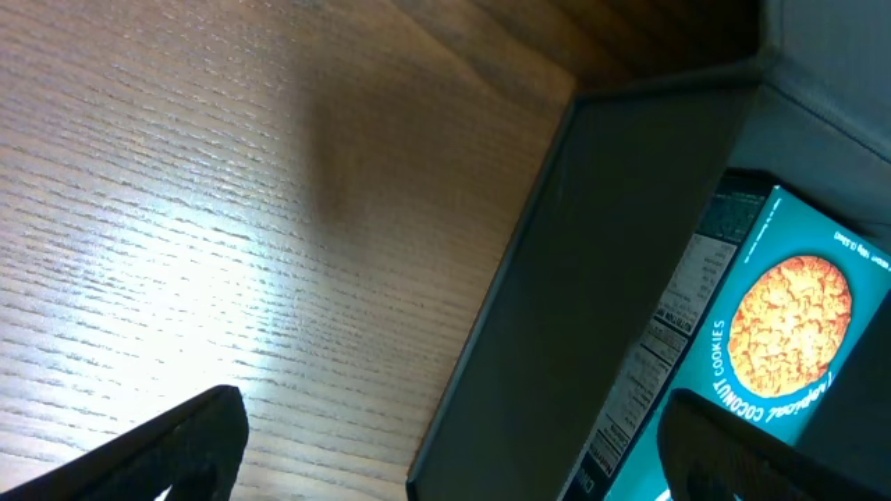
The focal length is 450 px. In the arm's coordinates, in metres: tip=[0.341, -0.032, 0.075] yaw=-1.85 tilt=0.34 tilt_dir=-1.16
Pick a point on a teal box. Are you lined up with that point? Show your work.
Teal box: at (784, 327)
Where the gripper would land: (388, 284)
Offset right in the image ~ 0.143 m
Offset up in the image ~ -0.013 m
Image right, in the arm's axes = (cos(yaw), sin(yaw)) = (cos(-1.85), sin(-1.85)) = (-0.276, -0.961)
Image up, in the arm's axes = (-sin(yaw), cos(yaw)) = (0.961, -0.276)
Move = offset right * image right + offset up * image up = 0.143 * (-0.276, -0.961) + (-0.013) * (0.961, -0.276) = (-0.052, -0.134) m
New position = tip + move = (0.341, -0.032) + (-0.052, -0.134) = (0.289, -0.166) m
Length of the move = sqrt((-0.052)**2 + (-0.134)**2) = 0.144 m
Lined up (within 0.02 m)? 0.144 >= 0.02, so no
